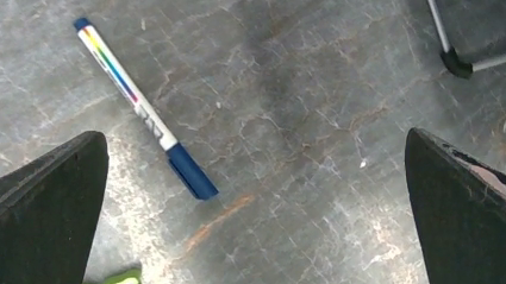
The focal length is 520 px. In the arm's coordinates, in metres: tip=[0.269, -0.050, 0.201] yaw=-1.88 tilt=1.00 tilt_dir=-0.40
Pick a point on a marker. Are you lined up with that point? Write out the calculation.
Marker: at (187, 170)
Spot straight below the gripper: (219, 137)
Error right in the picture ≈ -0.021 m
Error up in the picture ≈ -0.021 m
Picture right, in the arm's axes = (cos(yaw), sin(yaw)) = (cos(-1.88), sin(-1.88)) = (-0.304, -0.953)
Picture up, in the arm's axes = (-sin(yaw), cos(yaw)) = (0.953, -0.304)
Move = error right × picture right + error up × picture up = -0.021 × (-0.304, -0.953) + (-0.021) × (0.953, -0.304) = (-0.014, 0.026) m
New position = tip + move = (0.269, -0.050) + (-0.014, 0.026) = (0.255, -0.024) m
Length of the move = √((-0.014)² + 0.026²) = 0.030 m
Lined up (within 0.02 m)? 0.030 ≥ 0.02, so no
